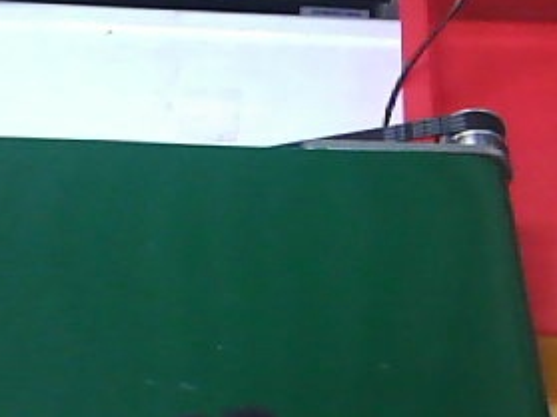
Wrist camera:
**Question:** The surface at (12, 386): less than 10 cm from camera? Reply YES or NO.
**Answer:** NO

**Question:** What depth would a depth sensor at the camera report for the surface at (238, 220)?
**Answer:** Approximately 35.0 cm

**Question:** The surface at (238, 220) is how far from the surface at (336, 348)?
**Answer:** Approximately 6.3 cm

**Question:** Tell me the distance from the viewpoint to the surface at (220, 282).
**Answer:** Approximately 33.2 cm

